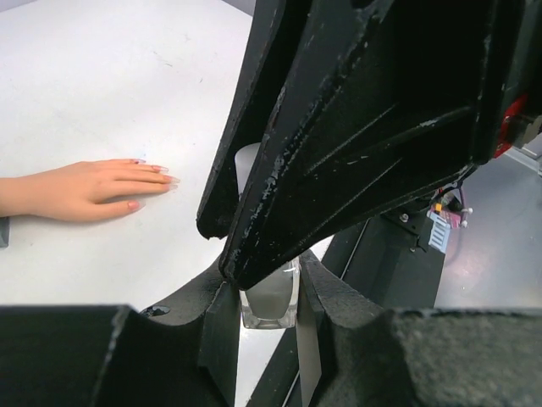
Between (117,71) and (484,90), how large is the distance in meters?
0.628

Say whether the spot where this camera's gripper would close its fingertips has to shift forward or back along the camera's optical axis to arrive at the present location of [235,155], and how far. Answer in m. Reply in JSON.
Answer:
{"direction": "back", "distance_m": 0.052}

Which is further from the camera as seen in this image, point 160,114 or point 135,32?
point 135,32

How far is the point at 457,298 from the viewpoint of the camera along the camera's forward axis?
483mm

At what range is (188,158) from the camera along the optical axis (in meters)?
0.506

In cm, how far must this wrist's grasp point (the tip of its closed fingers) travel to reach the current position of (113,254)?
31.7

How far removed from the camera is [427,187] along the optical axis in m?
0.091

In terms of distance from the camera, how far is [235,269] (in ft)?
0.319

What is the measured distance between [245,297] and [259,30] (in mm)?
87

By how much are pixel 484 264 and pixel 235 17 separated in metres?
0.719

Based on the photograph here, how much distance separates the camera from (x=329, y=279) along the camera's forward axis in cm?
10.1

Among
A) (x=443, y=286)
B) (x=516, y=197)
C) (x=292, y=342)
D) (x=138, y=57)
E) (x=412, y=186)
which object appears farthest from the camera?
(x=516, y=197)

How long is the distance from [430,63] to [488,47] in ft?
0.035

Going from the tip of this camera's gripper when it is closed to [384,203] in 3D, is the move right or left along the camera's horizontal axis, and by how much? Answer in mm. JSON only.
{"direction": "right", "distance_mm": 32}

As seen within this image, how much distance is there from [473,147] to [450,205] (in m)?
0.564

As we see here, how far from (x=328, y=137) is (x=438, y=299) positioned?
48.3 centimetres

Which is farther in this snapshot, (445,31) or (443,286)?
(443,286)

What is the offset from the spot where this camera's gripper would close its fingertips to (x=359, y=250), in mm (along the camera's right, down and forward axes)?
(129, 44, 338)

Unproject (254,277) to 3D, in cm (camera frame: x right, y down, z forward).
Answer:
(-0.6, 2.1, 10.0)

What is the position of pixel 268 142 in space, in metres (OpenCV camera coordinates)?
(-0.001, -0.015, 0.078)

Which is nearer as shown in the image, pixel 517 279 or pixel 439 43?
pixel 439 43

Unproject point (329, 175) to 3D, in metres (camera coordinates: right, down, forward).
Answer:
(0.014, -0.008, 0.082)

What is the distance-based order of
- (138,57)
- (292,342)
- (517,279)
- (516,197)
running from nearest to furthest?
1. (292,342)
2. (517,279)
3. (138,57)
4. (516,197)

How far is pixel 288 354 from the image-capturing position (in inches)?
15.32

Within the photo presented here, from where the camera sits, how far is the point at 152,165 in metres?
0.470

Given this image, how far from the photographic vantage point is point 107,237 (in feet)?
1.342

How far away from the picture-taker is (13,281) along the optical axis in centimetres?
35.7
